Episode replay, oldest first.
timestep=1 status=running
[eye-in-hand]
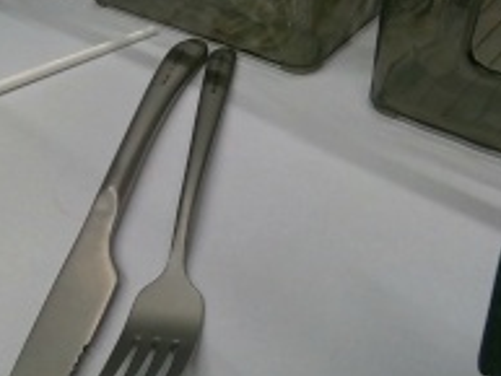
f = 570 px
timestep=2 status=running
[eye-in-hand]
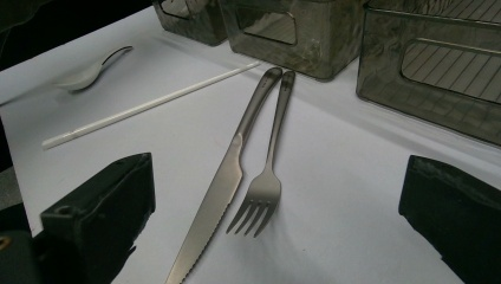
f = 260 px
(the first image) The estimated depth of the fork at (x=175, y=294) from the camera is 17.8 cm.
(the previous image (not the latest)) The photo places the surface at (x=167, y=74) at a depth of 25.8 cm.
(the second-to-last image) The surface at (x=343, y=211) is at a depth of 20.1 cm.
